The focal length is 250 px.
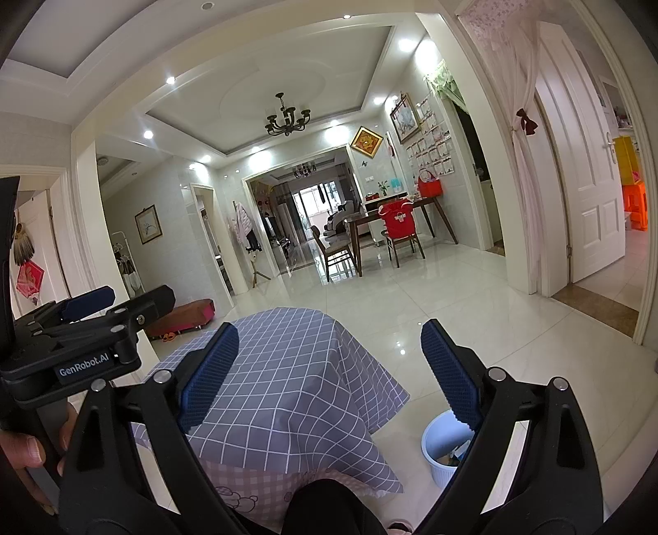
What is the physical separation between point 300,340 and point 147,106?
8.819ft

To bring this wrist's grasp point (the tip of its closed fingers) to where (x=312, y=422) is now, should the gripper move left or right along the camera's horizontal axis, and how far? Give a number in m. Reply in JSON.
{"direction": "left", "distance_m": 0.032}

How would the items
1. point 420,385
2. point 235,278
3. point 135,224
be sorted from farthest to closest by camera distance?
point 235,278
point 135,224
point 420,385

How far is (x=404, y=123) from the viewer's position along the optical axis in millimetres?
3497

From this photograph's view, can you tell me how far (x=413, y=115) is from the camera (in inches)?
122.22

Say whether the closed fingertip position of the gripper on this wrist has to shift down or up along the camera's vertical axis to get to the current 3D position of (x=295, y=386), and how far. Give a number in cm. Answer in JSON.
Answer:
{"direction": "down", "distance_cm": 18.5}

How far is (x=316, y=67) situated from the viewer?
2.485 metres

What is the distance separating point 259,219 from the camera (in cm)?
488.7

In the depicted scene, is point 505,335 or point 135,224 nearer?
point 505,335

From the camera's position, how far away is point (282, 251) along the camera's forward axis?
518.3cm

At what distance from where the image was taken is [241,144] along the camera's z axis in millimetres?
4249

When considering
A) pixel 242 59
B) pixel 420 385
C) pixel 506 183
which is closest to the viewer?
pixel 420 385

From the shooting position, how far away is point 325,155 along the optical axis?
4987mm

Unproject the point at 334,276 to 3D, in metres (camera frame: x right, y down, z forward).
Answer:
(0.055, 0.321, 3.777)

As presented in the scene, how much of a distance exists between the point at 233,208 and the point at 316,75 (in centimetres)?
301.9

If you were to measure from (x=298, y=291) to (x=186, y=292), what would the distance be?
1712mm

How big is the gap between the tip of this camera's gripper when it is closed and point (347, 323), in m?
2.083

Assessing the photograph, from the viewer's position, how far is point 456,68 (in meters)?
1.292

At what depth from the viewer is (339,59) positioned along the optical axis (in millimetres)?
2433

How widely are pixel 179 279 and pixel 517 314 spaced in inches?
158.22

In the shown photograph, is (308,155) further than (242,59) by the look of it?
Yes

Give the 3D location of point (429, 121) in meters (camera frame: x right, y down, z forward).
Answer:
(1.267, -1.709, 2.766)

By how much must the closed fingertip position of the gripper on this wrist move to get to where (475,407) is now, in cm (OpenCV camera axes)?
(4.7, 1.4, -6.7)

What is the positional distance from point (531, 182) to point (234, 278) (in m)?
4.554

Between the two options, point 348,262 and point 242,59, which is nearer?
point 242,59

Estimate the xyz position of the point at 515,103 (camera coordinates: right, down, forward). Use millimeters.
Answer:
(1075, -878, 978)

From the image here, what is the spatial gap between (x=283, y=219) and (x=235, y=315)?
8.379ft
